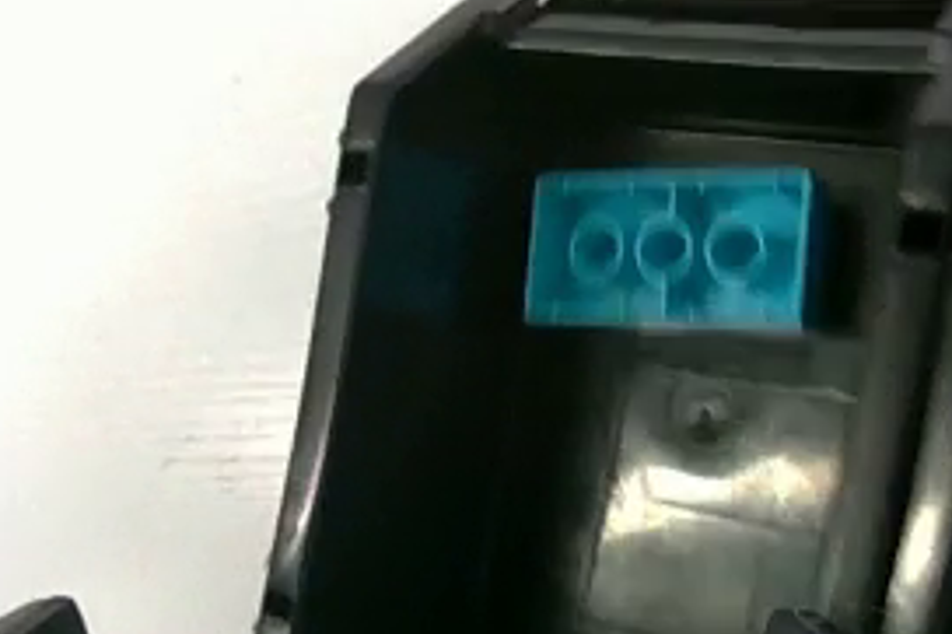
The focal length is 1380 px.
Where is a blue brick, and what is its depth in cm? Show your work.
Pixel: (642, 246)
Edges: (530, 248), (817, 248)
Apparent span = 817 − 530 = 287 px
Real span ≈ 6.5 cm
Depth = focal length × real span / apparent span = 1380 × 6.5 / 287 = 31.3 cm
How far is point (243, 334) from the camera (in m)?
0.387
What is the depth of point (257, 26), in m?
0.383
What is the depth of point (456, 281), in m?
0.305
